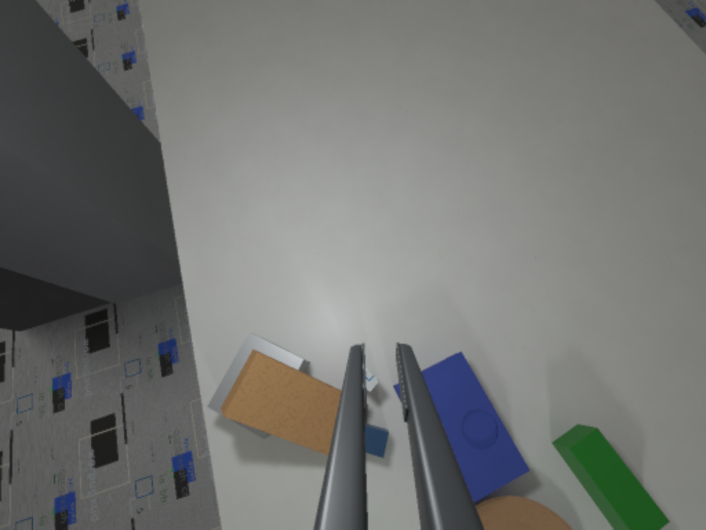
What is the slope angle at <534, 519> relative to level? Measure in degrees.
~29°
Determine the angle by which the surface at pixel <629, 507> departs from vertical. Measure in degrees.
~90°
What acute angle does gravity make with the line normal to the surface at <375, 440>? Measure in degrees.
~0°
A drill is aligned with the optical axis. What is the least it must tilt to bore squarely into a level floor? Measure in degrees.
~20°
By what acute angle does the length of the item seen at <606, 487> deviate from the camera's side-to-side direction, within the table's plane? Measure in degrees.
~59°
